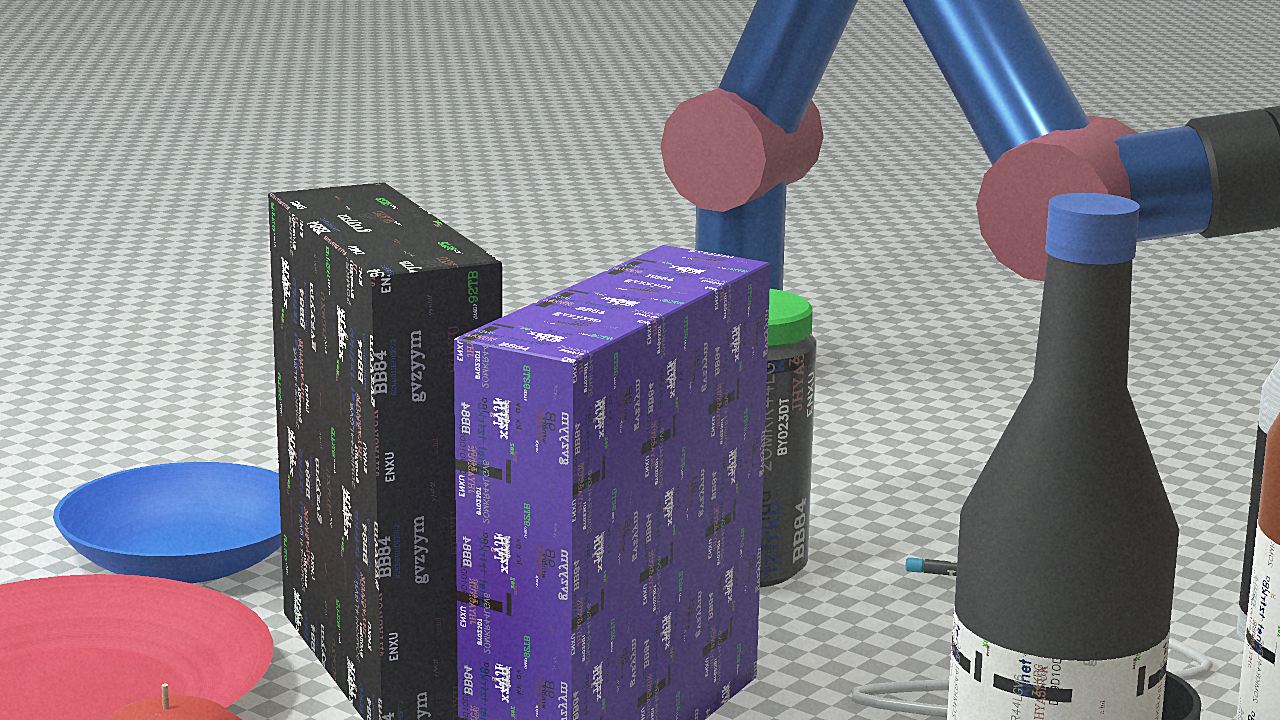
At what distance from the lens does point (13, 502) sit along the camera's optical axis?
129.6 cm

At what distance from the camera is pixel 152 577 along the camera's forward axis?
1.14 metres

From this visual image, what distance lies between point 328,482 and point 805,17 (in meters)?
0.52

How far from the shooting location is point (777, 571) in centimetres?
119.1

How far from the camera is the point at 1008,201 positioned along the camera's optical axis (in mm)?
1224

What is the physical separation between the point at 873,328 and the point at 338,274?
0.71 m

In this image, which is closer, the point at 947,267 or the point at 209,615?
the point at 209,615

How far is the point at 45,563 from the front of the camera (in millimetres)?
1214

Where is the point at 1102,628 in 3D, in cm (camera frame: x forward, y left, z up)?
(77.1, -15.7, -9.1)

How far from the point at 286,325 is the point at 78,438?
0.36m

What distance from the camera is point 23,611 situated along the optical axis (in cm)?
111.7

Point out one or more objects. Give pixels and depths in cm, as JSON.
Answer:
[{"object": "box", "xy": [613, 494], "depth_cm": 93.6}, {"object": "bottle", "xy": [1069, 509], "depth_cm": 76.5}]

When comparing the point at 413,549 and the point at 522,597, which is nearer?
the point at 522,597

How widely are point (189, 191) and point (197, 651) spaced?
963 mm

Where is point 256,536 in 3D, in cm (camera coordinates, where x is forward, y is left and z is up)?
(123.7, 20.9, -9.6)

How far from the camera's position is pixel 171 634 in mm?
1108

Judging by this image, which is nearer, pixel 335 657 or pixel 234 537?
pixel 335 657

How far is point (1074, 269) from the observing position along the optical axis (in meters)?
0.76
